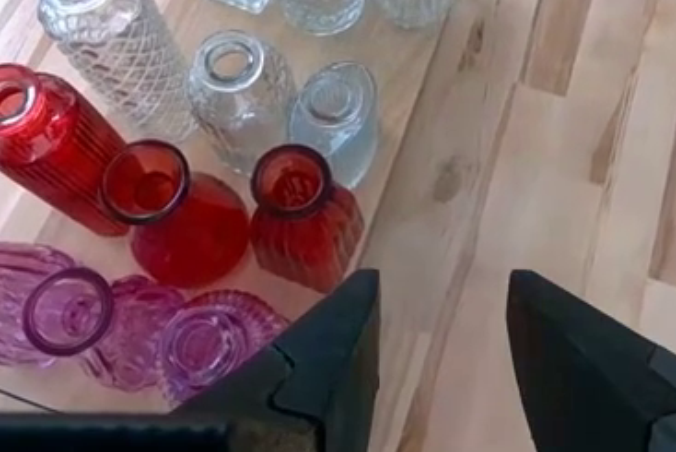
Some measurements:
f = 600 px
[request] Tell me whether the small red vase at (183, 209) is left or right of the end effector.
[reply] left
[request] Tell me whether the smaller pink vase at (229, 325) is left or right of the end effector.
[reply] left
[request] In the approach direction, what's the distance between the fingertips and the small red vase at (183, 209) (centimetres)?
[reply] around 18.2 cm
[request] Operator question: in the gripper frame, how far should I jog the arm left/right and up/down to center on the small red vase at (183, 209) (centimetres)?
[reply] left 11.9 cm / down 5.4 cm
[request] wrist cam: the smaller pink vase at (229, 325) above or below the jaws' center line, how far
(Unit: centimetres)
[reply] down 8.1 cm
